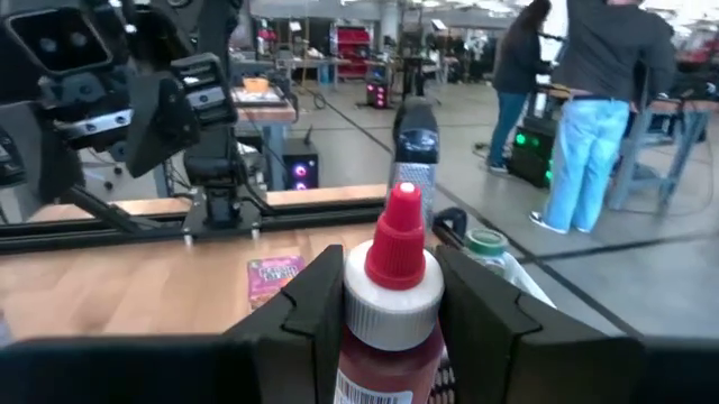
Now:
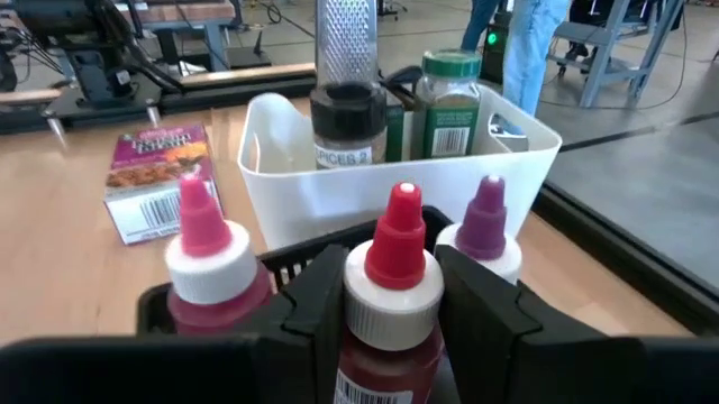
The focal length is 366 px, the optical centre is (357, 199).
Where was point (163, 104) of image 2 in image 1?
[262, 226]
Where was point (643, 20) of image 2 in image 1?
[667, 133]
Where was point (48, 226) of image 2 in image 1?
[202, 328]
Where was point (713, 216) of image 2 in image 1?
out of view
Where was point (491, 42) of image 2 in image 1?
[520, 141]
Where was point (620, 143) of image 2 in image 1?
[651, 250]
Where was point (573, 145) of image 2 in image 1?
[601, 248]
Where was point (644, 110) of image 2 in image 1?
[676, 217]
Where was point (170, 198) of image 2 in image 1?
hidden
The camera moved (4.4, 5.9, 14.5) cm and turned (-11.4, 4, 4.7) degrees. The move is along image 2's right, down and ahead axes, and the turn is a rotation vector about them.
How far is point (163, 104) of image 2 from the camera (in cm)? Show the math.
Match in image 1: (262, 226)
Lens distortion: small
With the camera's turn undone = (262, 226) rotated by (11.4, -4, -4.7) degrees = (233, 162)
Shift in x = 233 - 163 = 70 px
Pixels from centre = 233 - 357 = -124 px
Depth = (focal length * move right - pixels from centre * move ahead) / shift = (366 * 4.4 - (-124) * 14.5) / 70 = (1610.4 - (-1798)) / 70 = 3408.4 / 70 = 48.7 cm
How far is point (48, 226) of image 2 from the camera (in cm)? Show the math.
Match in image 1: (202, 328)
Lens distortion: small
With the camera's turn undone = (202, 328) rotated by (11.4, -4, -4.7) degrees = (188, 266)
Shift in x = 188 - 48 = 140 px
Pixels from centre = 188 - 357 = -169 px
Depth = (focal length * move right - pixels from centre * move ahead) / shift = (366 * 4.4 - (-169) * 14.5) / 140 = (1610.4 - (-2450.5)) / 140 = 4060.9 / 140 = 29.0 cm
